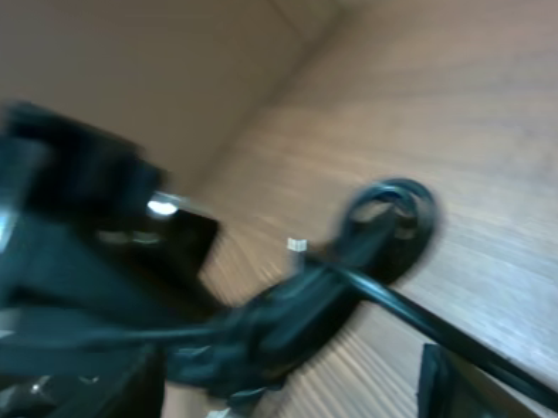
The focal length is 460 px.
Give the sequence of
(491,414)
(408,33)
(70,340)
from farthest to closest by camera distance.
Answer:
(408,33) → (70,340) → (491,414)

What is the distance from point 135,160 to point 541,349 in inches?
9.50

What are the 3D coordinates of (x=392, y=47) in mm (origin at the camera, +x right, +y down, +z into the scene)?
(164, -234, 652)

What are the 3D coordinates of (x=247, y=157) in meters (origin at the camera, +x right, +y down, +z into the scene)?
(-0.052, -0.087, 0.787)

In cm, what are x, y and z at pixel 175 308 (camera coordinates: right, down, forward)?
(-3.1, 3.0, 14.2)

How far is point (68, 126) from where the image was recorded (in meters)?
0.16

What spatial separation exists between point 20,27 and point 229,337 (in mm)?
800

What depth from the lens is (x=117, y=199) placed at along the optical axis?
7.10 inches

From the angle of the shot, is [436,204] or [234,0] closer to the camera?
[436,204]

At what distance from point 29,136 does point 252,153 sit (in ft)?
2.10

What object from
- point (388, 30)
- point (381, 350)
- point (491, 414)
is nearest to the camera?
point (491, 414)

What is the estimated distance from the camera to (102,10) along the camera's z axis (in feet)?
2.57

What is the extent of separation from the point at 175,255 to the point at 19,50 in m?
0.74

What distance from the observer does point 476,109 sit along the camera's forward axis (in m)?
0.43

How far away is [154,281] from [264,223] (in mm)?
450

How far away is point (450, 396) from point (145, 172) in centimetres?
14.3

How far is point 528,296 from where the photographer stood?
0.925ft

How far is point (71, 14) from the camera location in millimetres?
767

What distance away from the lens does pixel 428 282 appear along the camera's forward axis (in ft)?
1.14

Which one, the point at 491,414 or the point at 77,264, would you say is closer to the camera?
the point at 491,414

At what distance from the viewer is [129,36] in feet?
2.65

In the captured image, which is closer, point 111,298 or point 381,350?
point 111,298

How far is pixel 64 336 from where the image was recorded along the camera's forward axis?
0.14 metres
